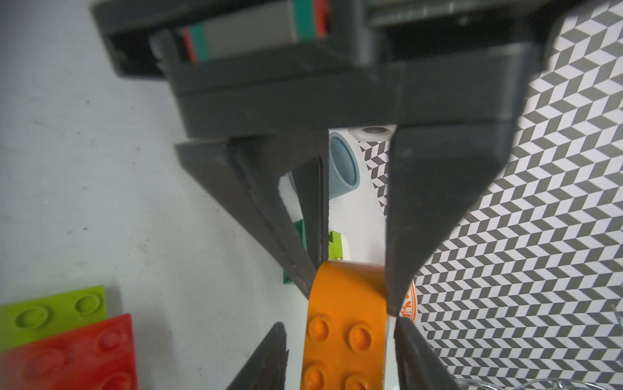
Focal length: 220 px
Point (x=315, y=164) lies at roughly 102 millimetres from the camera.
Along the camera's viewing axis, the red brick at (x=67, y=351) is 86 millimetres out.
Measured in 3D, the distance from the red brick at (x=67, y=351) to point (x=315, y=164) is 122 millimetres.
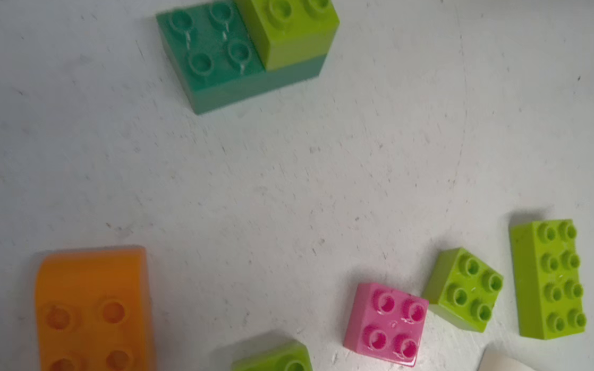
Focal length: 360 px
The orange brick at (x=95, y=336) lies at roughly 135 millimetres from the camera.
Along the camera's viewing axis, point (x=149, y=173) is 172 millimetres out.
Measured in 3D, the distance from the orange brick at (x=95, y=336) to point (x=510, y=196) is 225 millimetres.
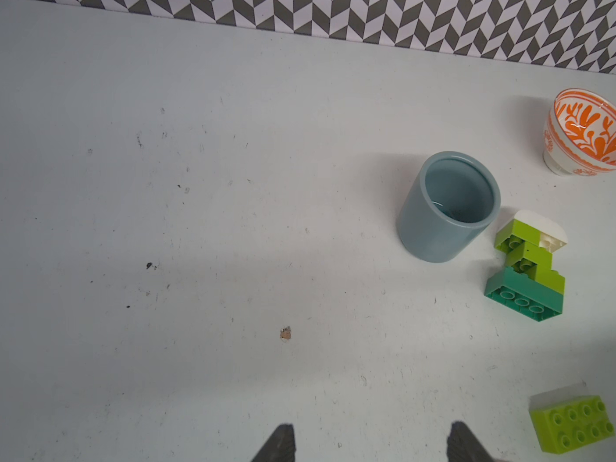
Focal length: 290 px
The upright grey-blue cup at (x=425, y=236) lies at roughly 259 millimetres from the camera.
Along the camera's viewing axis, point (x=517, y=115) is 410 millimetres out.
Measured in 3D, the distance from the upright grey-blue cup at (x=425, y=236) to point (x=93, y=110) is 361 millimetres.
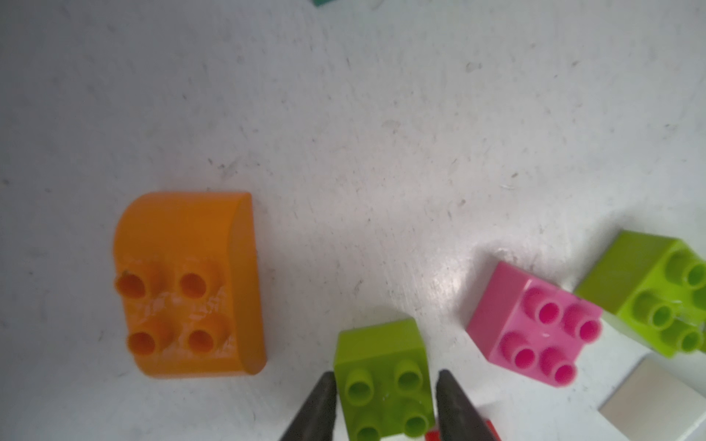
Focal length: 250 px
The lime brick at (x=380, y=344) lies at roughly 86 millimetres from the camera.
Along the camera's viewing axis, point (x=665, y=328) is 89 millimetres out.
Measured in 3D, the distance from the lime brick at (x=380, y=344) to the pink brick at (x=535, y=324) is 54 millimetres.
